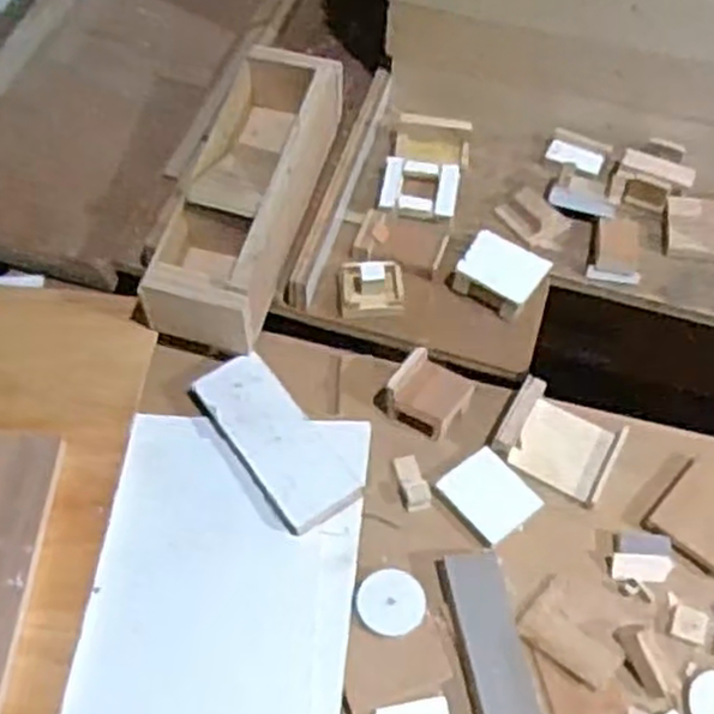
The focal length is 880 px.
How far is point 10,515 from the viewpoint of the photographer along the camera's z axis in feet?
2.395

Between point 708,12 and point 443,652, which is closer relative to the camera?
point 443,652

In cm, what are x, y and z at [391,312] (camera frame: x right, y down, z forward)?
(3.4, -4.4, 87.3)

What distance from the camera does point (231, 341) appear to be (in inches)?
32.61

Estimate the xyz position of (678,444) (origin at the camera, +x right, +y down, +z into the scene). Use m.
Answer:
(0.301, 0.082, 0.832)

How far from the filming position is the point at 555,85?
0.975m

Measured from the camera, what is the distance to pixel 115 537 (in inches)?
29.43

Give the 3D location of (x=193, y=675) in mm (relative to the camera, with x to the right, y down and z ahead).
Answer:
(-131, 256, 695)

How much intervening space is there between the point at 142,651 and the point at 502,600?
0.300 metres

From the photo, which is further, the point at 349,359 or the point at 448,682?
the point at 349,359

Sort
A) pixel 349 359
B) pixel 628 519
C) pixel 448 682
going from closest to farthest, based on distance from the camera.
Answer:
pixel 448 682 → pixel 628 519 → pixel 349 359

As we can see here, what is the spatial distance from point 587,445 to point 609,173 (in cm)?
32.6

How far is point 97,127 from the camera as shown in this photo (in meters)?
0.985

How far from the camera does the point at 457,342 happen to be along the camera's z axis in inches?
34.40

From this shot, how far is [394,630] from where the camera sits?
717mm

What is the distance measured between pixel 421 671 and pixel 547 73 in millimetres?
637

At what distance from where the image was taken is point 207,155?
88.1 centimetres

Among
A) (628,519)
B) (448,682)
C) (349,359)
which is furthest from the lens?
(349,359)

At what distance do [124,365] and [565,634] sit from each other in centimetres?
46.1

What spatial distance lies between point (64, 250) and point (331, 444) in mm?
365

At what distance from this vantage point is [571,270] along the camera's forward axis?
0.916 meters

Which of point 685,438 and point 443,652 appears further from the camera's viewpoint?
point 685,438

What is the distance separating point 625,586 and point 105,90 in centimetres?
76.8
